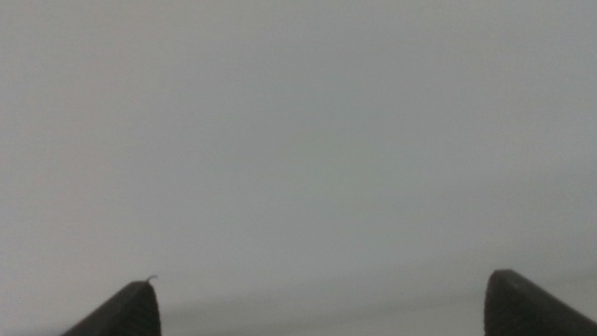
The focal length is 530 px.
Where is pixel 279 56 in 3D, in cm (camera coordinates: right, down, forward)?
(-1.7, -10.1, 48.2)

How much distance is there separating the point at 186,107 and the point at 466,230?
349mm

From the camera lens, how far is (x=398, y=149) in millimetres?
548

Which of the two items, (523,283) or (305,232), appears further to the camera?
(305,232)

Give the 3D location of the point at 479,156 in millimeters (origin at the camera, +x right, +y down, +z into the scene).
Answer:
(194, -13, 568)

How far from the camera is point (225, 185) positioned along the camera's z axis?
1.766ft

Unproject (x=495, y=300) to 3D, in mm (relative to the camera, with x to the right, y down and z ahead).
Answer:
(41, 28, 110)

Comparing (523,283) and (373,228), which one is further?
(373,228)

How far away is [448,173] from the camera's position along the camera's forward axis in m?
0.573

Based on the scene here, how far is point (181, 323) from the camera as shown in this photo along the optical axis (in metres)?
0.624

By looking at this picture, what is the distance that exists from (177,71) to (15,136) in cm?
15.6

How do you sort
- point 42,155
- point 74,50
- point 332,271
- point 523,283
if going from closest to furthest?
1. point 523,283
2. point 74,50
3. point 42,155
4. point 332,271

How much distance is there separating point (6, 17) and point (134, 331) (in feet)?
1.390

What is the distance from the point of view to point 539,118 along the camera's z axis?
1.825 ft

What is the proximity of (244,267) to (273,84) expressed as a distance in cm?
21.7

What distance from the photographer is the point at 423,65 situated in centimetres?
50.7

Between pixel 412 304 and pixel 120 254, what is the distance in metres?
0.354

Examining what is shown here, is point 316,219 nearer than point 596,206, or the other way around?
point 316,219

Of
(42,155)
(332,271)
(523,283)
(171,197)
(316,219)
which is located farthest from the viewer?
(332,271)

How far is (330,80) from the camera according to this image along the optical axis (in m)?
0.500

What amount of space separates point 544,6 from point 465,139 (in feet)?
0.474

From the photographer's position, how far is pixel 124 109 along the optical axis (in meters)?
0.487

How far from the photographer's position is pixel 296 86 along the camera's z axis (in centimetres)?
49.8
